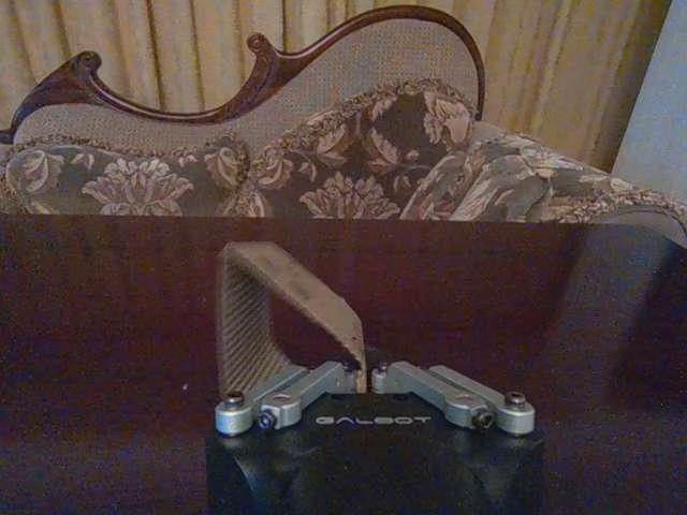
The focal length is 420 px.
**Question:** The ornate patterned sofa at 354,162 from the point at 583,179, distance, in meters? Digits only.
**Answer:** 0.627

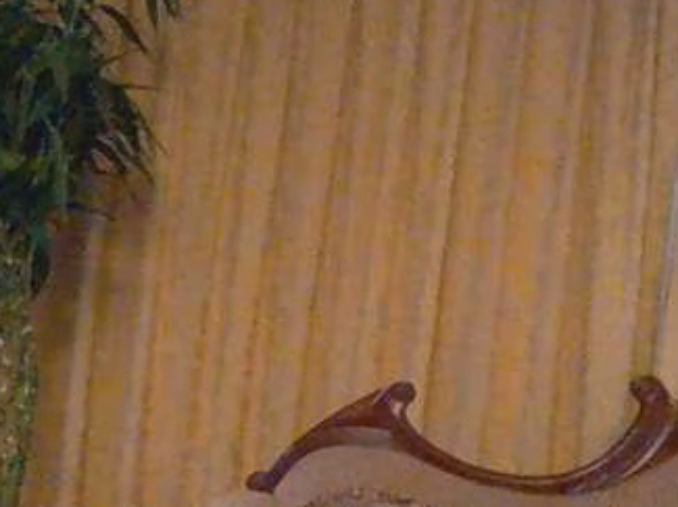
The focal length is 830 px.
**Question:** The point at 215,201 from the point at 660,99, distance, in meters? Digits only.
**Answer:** 1.334

